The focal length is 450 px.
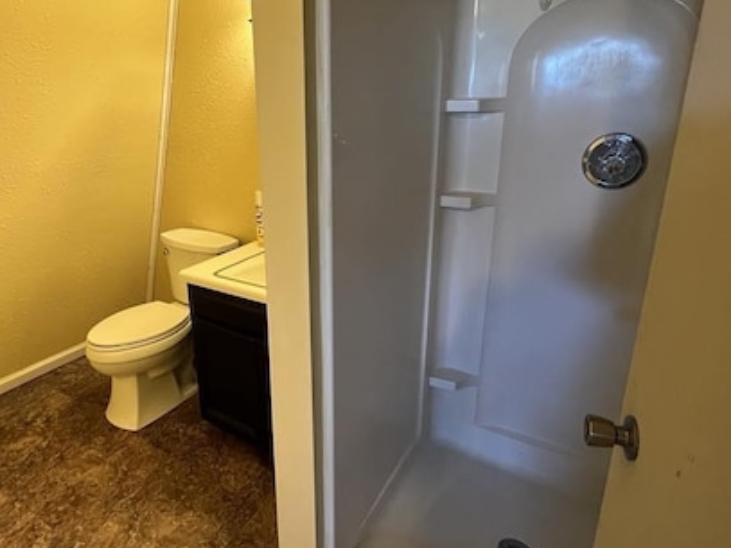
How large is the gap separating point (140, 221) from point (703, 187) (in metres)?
2.68

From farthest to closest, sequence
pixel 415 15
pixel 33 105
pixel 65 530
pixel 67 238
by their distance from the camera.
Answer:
1. pixel 67 238
2. pixel 33 105
3. pixel 65 530
4. pixel 415 15

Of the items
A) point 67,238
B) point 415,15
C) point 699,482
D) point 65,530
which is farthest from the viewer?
point 67,238

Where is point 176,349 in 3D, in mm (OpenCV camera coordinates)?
(-921, 353, 2138)

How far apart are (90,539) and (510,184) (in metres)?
1.91

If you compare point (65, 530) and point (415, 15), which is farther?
point (65, 530)

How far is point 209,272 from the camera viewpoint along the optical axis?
1.78m

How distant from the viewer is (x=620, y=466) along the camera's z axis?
755 mm

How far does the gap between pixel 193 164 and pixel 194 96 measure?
0.37m

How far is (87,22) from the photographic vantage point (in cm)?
191

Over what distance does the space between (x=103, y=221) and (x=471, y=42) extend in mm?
2066

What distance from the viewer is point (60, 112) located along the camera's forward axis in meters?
1.96

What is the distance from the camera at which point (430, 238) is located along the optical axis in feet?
5.65

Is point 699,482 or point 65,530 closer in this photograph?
point 699,482

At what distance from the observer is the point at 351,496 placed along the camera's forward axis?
4.72 feet

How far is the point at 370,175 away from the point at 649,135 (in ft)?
2.88

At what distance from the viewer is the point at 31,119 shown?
1.87 meters

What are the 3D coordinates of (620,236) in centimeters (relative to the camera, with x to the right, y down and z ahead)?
(81, -13, 153)

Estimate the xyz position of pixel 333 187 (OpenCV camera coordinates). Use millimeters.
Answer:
(-79, -200, 1005)

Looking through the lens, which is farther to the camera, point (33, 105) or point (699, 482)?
point (33, 105)

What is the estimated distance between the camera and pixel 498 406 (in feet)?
6.21

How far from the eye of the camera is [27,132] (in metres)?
1.88

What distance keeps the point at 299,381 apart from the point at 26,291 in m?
1.87
